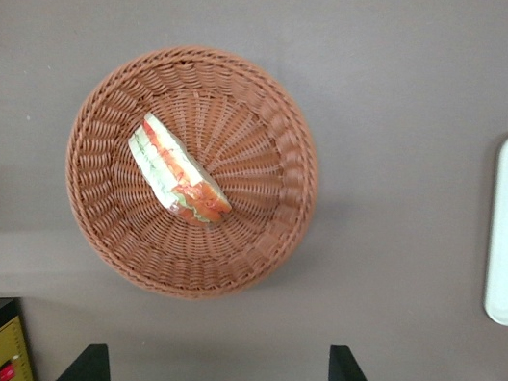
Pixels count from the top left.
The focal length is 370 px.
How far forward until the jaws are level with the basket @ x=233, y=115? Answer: 319 millimeters.
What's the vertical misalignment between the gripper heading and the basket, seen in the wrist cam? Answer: Up: 142 millimeters.
